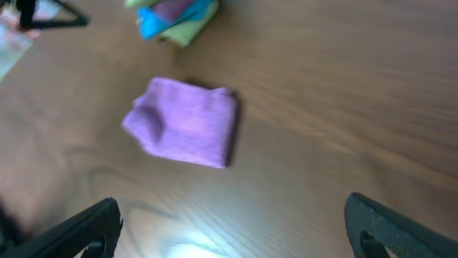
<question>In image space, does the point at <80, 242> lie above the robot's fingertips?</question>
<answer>No.</answer>
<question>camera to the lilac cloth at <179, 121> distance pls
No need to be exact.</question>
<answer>34 cm.</answer>
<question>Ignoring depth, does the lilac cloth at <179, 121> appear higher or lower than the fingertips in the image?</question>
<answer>Higher.</answer>
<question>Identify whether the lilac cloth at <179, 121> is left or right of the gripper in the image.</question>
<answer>Left.</answer>
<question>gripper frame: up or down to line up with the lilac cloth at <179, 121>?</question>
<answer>Down.</answer>
